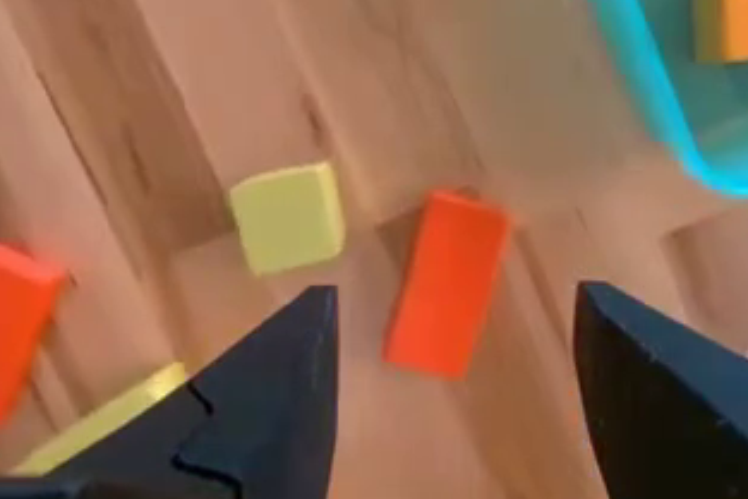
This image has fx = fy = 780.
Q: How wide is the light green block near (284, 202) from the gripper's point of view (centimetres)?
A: 3 centimetres.
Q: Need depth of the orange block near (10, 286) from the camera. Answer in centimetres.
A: 27 centimetres.
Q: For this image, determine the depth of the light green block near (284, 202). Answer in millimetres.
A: 250 millimetres.
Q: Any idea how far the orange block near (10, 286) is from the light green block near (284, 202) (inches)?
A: 4 inches.
